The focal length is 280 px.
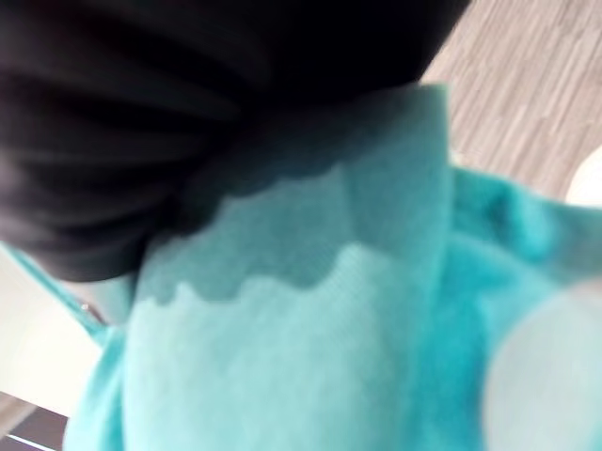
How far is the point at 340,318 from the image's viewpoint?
6.1 cm

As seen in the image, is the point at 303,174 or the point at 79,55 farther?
the point at 303,174

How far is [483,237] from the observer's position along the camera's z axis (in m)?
0.083

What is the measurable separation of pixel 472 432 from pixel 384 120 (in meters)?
0.078

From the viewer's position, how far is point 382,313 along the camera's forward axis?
0.203 feet

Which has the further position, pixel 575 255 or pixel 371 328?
pixel 575 255

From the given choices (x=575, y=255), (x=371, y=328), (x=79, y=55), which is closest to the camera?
(x=79, y=55)

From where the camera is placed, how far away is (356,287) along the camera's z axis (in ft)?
0.205

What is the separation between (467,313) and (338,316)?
0.120 feet

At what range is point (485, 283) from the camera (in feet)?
0.252

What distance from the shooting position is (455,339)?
6.9 centimetres

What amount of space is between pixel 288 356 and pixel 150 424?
37 millimetres

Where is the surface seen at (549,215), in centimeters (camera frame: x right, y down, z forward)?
(7.7, -0.6, 8.5)

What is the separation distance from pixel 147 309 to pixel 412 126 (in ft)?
0.262

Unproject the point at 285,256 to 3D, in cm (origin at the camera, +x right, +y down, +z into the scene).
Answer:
(-0.2, 0.5, 6.6)

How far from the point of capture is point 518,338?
73 millimetres

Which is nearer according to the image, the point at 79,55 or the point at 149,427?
the point at 79,55

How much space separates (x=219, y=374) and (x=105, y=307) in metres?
0.040

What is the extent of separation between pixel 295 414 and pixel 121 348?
52mm

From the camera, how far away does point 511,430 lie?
6.9 cm

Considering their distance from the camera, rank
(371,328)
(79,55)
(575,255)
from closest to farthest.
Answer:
(79,55), (371,328), (575,255)

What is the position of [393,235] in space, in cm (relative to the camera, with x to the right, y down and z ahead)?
(2.3, 0.0, 6.6)

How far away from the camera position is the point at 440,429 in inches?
2.56
